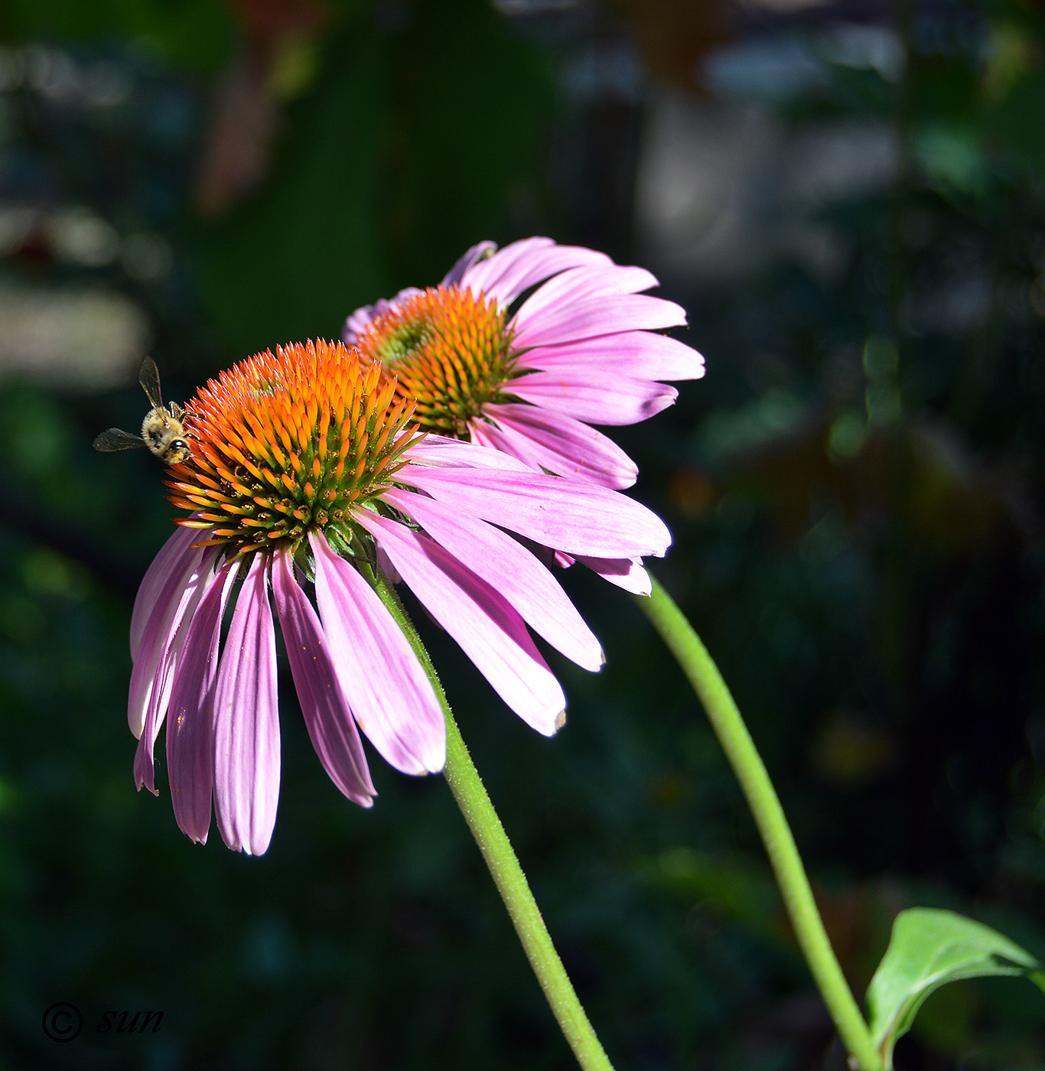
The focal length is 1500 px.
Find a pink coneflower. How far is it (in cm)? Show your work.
Location: (330, 538)
Edges: (133, 723), (522, 466)
Size in the image = sqrt((522 - 133)^2 + (723 - 466)^2) = 466 px
Real size: about 5.6 cm
Depth = focal length * real size / size in the image = 1500 * 5.6 / 466 = 18.0 cm
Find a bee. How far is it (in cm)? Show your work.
Location: (153, 424)
Edges: (152, 451), (154, 361)
Size in the image = sqrt((154 - 152)^2 + (451 - 361)^2) = 90 px
Real size: about 1.3 cm
Depth = focal length * real size / size in the image = 1500 * 1.3 / 90 = 21.7 cm
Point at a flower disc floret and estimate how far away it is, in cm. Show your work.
Location: (289, 446)
Edges: (178, 521), (394, 382)
Size in the image = sqrt((394 - 178)^2 + (521 - 382)^2) = 257 px
Real size: about 3.4 cm
Depth = focal length * real size / size in the image = 1500 * 3.4 / 257 = 19.8 cm
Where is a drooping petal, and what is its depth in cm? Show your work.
Location: (248, 721)
Edges: (245, 851), (256, 554)
Size in the image = sqrt((256 - 245)^2 + (851 - 554)^2) = 297 px
Real size: about 3.4 cm
Depth = focal length * real size / size in the image = 1500 * 3.4 / 297 = 17.2 cm
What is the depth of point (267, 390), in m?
0.207
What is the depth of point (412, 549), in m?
0.179
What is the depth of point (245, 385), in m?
0.205
